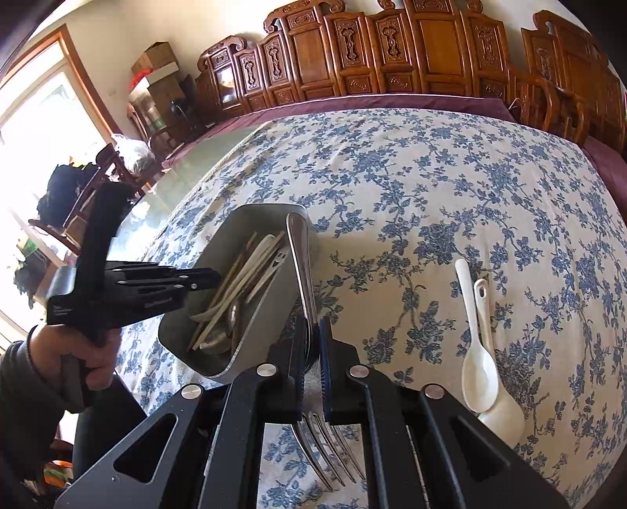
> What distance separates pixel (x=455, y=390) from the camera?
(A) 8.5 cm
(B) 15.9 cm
B
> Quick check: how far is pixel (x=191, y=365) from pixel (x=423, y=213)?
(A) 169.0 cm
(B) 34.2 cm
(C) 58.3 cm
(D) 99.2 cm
B
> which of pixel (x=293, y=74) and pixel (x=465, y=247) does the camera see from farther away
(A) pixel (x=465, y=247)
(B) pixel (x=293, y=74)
B
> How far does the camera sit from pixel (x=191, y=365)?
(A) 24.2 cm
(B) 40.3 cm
A
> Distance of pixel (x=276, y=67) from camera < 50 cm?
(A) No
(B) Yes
A
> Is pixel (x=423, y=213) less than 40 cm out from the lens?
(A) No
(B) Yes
B
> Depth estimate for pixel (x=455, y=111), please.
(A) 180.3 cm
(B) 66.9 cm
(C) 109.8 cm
B
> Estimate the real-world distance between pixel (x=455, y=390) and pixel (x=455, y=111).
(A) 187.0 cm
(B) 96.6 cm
B
